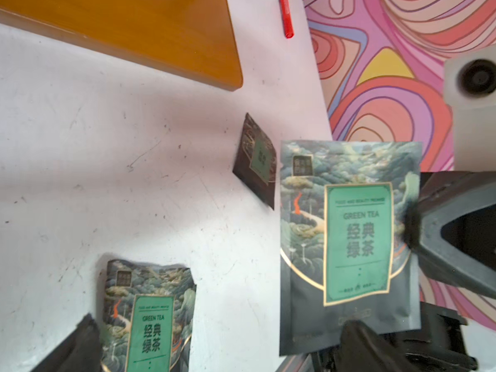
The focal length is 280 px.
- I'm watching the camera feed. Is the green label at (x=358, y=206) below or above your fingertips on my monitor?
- above
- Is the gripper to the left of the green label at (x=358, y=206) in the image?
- yes
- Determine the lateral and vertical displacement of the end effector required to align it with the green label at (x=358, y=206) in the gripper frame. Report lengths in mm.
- 63 mm to the right and 21 mm up
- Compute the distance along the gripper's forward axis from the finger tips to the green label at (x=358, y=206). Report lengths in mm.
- 45 mm
